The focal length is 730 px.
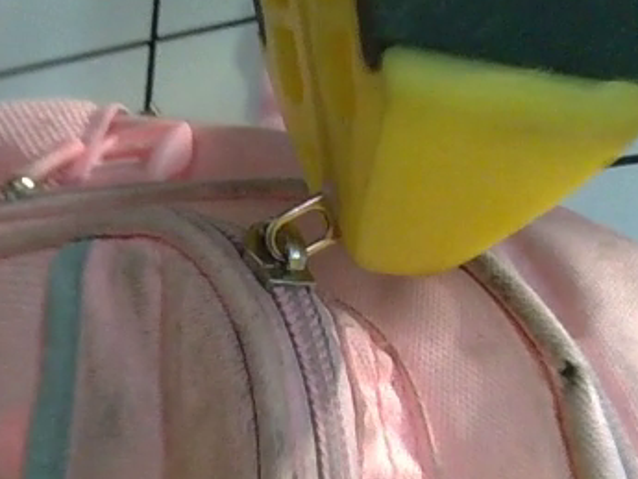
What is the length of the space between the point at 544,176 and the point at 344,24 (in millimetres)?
30

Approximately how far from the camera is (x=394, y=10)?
0.07m

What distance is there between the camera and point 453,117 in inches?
3.21

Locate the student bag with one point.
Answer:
[178,461]

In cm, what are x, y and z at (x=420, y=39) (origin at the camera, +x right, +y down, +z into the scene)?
(1.0, -2.0, 7.6)

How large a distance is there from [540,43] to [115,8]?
0.32 metres

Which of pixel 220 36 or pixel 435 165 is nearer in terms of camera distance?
pixel 435 165

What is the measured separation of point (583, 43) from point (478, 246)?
0.03 metres

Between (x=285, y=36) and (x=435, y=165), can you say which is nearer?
(x=435, y=165)

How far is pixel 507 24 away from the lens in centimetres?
7.8

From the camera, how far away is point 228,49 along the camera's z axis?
33.5cm

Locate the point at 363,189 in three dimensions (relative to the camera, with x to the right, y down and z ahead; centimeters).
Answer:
(0.5, -0.6, 9.5)

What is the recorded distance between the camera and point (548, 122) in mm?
84

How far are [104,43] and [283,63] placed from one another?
268 mm

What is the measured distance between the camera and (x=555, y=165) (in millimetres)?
91

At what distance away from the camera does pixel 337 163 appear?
0.10 meters

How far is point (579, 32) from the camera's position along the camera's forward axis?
0.263 feet

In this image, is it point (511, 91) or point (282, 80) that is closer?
point (511, 91)
